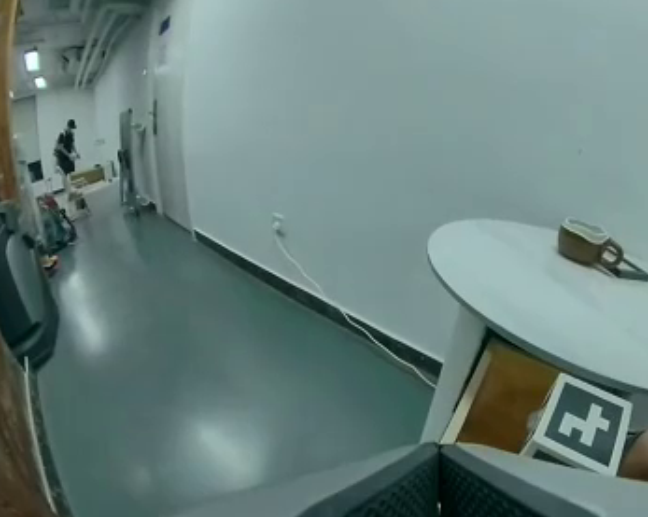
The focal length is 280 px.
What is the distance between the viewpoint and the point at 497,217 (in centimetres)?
72.7

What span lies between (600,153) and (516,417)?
26.86 inches

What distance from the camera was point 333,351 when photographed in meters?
1.28

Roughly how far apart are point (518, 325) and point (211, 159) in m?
2.05

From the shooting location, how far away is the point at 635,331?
199 mm

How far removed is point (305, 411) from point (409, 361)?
0.49 metres

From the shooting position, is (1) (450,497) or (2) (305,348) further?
(2) (305,348)

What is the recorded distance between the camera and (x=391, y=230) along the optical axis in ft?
3.40

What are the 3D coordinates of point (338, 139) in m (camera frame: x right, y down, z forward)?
(0.040, -0.462, 1.108)

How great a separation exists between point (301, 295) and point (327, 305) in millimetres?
204

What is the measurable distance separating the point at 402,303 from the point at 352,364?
0.37 metres

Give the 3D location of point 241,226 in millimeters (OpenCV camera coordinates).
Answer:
(-507, -198, 1854)

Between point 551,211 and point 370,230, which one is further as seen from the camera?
point 370,230

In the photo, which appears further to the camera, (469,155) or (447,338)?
(447,338)

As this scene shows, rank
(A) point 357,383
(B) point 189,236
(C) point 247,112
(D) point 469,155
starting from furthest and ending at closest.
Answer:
(B) point 189,236, (C) point 247,112, (A) point 357,383, (D) point 469,155

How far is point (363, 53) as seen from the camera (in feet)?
3.06

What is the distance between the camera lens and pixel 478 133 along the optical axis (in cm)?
71.3

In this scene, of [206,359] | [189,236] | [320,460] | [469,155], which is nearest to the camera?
[469,155]

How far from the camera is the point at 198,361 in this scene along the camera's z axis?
125.9 cm

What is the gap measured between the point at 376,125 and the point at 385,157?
0.12 metres

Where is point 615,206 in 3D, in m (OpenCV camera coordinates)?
(0.708, -0.178, 0.468)

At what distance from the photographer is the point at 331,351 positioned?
50.36 inches

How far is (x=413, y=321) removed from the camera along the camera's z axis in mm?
1079
